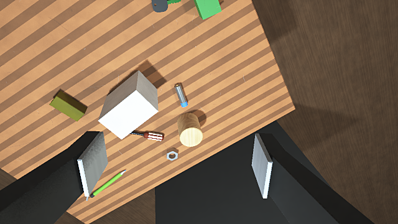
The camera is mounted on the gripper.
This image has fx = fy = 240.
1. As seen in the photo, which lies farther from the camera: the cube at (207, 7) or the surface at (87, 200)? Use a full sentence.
From the camera's viewpoint, the farther of the cube at (207, 7) and the surface at (87, 200) is the surface at (87, 200).
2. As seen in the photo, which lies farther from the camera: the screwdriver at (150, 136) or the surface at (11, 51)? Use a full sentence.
From the camera's viewpoint, the farther of the screwdriver at (150, 136) and the surface at (11, 51) is the screwdriver at (150, 136).
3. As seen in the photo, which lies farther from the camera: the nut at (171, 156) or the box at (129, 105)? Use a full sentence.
From the camera's viewpoint, the farther of the nut at (171, 156) and the box at (129, 105) is the nut.
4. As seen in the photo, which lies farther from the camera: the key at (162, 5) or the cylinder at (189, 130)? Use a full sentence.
From the camera's viewpoint, the farther of the key at (162, 5) and the cylinder at (189, 130) is the cylinder.
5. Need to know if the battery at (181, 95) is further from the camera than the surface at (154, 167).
No
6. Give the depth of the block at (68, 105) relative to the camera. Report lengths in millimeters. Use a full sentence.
Measured from the camera, the block at (68, 105) is 464 mm away.
